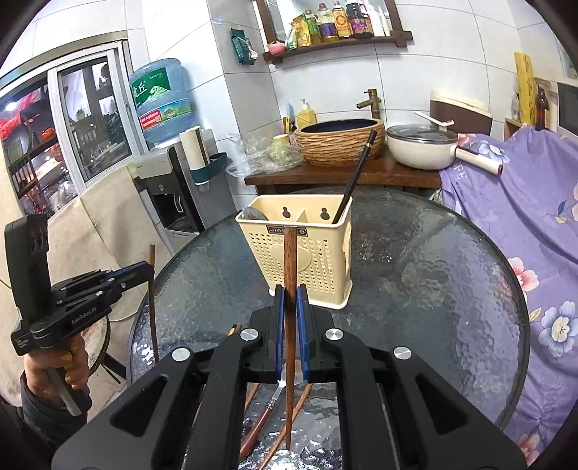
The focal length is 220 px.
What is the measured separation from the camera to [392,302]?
0.30 meters

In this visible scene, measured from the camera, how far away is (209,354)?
0.07 metres

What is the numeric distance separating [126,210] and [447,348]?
1.26 metres

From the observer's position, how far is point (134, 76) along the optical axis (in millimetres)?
607

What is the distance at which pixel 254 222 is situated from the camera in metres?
0.28

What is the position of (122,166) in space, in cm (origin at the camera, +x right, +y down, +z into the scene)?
(-84.2, -34.0, 85.7)

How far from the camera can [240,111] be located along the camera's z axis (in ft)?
2.89

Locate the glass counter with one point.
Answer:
(434, 289)

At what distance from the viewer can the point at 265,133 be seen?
1065mm

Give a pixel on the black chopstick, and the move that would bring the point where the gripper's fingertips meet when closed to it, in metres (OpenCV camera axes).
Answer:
[354,180], offset (0.081, -0.102, 0.133)

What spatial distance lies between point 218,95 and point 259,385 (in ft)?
3.37

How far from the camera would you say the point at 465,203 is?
0.54 meters

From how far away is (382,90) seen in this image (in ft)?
2.84

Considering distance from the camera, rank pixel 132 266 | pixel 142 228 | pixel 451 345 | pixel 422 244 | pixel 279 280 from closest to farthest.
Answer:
pixel 132 266, pixel 451 345, pixel 279 280, pixel 422 244, pixel 142 228

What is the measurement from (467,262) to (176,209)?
3.602ft

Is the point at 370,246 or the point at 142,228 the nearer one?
the point at 370,246

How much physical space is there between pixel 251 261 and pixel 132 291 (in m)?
0.93

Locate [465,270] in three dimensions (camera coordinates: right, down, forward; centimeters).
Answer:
(31.6, 6.7, 30.2)

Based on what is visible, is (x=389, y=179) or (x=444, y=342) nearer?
(x=444, y=342)
